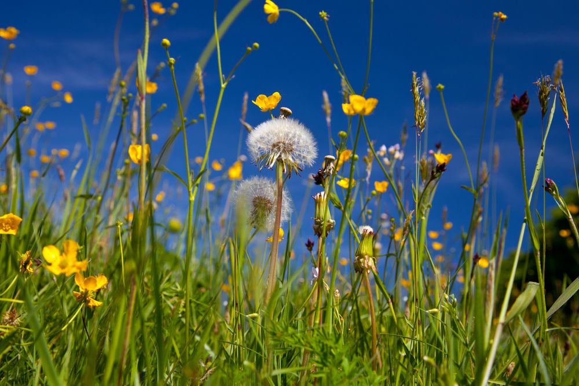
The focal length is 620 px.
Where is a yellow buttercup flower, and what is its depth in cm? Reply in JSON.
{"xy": [63, 258], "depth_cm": 36.0}
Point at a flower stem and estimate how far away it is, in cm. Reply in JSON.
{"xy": [275, 233], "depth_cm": 37.6}
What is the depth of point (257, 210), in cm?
45.0
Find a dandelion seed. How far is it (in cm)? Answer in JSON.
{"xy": [282, 144], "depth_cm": 41.3}
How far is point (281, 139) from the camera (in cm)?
41.5
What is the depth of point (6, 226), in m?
0.443
